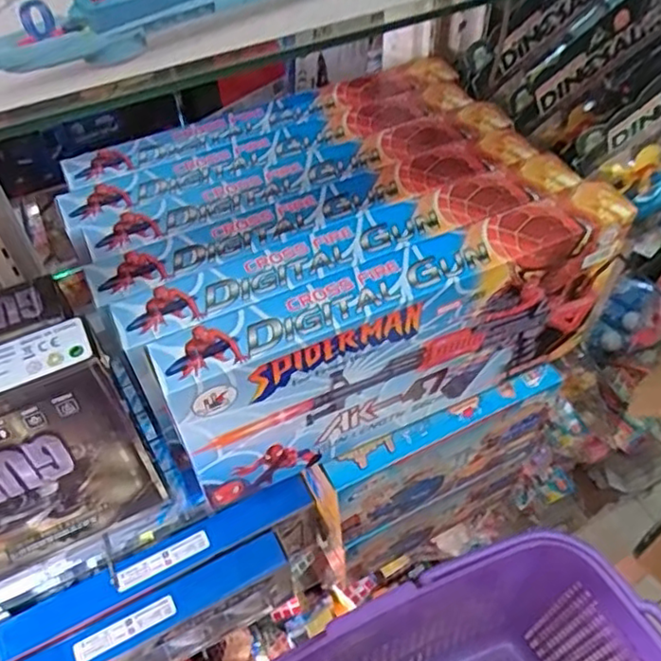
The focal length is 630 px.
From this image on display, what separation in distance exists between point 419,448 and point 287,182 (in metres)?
0.294

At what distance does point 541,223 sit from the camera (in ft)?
1.697

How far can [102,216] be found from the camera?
1.773 ft

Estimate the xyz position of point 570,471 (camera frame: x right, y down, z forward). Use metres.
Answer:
(0.544, 0.319, 1.426)

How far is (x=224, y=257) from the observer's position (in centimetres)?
50.4

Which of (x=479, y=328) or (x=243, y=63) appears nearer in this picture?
(x=243, y=63)

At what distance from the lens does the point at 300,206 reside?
53.9 centimetres

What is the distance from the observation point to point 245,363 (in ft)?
1.439

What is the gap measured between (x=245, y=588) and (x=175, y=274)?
385 mm

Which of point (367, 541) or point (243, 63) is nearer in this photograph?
point (243, 63)

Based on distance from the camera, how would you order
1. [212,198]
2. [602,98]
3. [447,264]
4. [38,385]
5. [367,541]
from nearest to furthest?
[38,385], [447,264], [212,198], [602,98], [367,541]

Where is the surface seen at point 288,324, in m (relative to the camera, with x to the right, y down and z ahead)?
(-0.031, -0.004, 0.457)

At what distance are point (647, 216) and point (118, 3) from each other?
537mm

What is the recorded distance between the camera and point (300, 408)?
1.701ft

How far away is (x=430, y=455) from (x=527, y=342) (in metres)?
0.156

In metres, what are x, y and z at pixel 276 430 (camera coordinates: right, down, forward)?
(-0.045, 0.083, 0.525)

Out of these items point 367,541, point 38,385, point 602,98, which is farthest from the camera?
point 367,541

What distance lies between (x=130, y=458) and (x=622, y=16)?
57.0 centimetres

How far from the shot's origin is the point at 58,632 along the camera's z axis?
2.158 ft

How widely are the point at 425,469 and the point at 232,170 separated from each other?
1.205 ft

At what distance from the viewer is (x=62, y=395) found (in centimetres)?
43.0

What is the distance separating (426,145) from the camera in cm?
58.6

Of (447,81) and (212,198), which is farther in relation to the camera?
(447,81)
